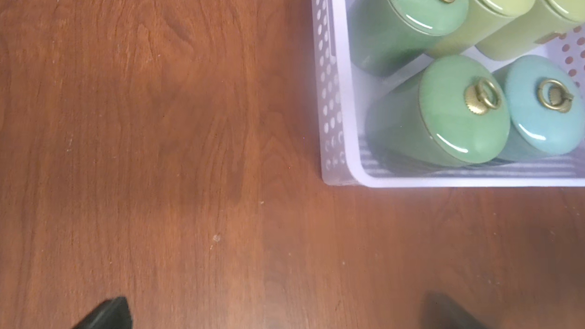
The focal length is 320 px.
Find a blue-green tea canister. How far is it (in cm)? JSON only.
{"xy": [546, 104], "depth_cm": 24.1}
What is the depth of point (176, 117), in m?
0.266
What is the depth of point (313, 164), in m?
0.286
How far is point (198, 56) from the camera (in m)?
0.283
